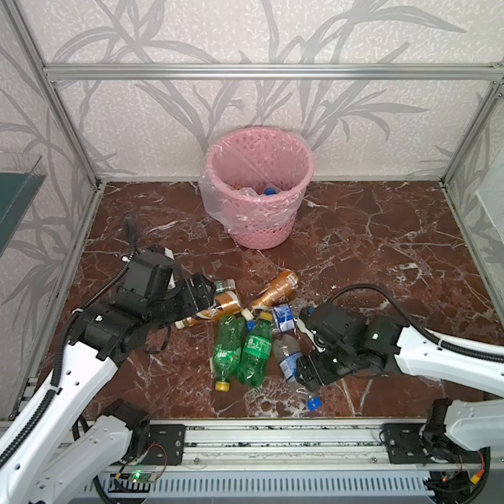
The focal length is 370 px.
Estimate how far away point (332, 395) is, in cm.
81.4
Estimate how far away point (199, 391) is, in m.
0.823
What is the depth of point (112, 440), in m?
0.599
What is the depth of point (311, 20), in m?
0.900
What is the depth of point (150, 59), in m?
0.966
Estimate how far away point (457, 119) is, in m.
1.118
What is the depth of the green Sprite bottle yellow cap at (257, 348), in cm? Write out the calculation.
Physical size ≈ 16.6 cm
Endpoints: (250, 385), (264, 310)
Size in the image = √((264 − 250)² + (385 − 310)²) = 76 px
Distance from the camera = focal length × physical size / size in the image = 370 × 16.6 / 76 = 80.8 cm
